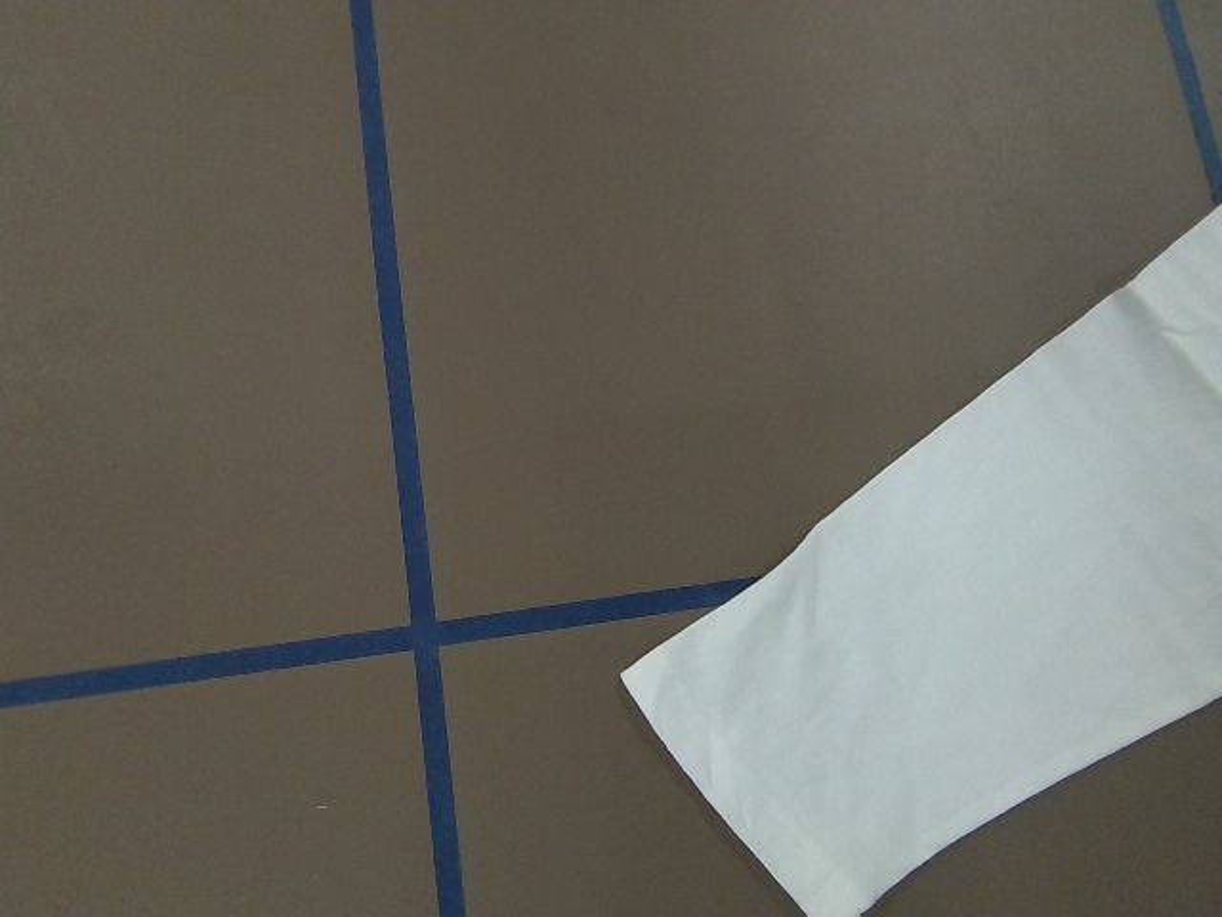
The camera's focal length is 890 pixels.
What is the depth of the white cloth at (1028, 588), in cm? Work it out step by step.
Physical size ≈ 15.4 cm
Edge pixels: (918, 446), (1143, 735)
Size in the image = √((1143 - 918)² + (735 - 446)²) = 366 px
Distance from the camera = focal length × physical size / size in the image = 890 × 15.4 / 366 = 37.4 cm
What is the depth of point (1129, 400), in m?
0.40
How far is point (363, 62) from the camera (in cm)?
40.3
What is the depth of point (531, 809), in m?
0.35
